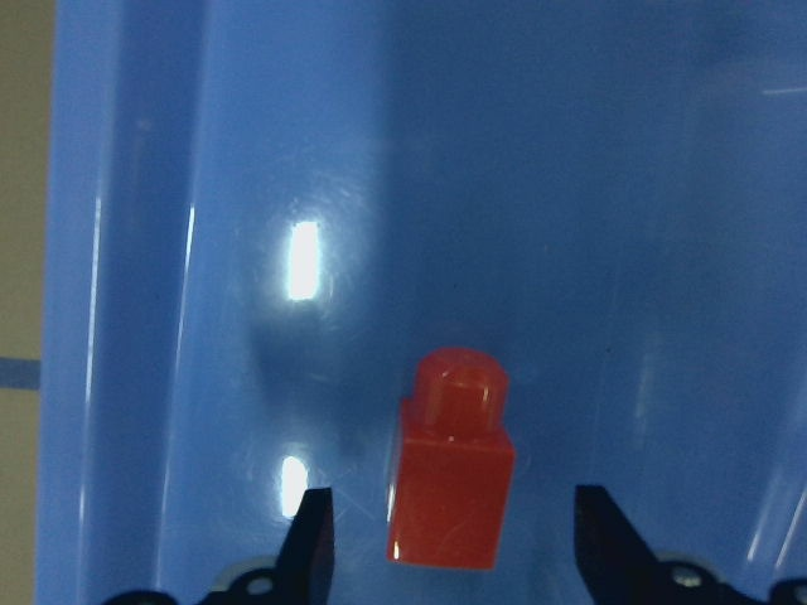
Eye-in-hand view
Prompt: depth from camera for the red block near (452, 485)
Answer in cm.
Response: 16.7 cm

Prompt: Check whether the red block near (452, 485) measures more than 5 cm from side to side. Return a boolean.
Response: false

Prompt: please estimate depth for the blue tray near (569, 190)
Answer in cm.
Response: 18.1 cm

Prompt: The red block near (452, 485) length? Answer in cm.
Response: 6.4 cm

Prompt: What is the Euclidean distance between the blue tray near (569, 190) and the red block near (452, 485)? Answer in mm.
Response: 96 mm

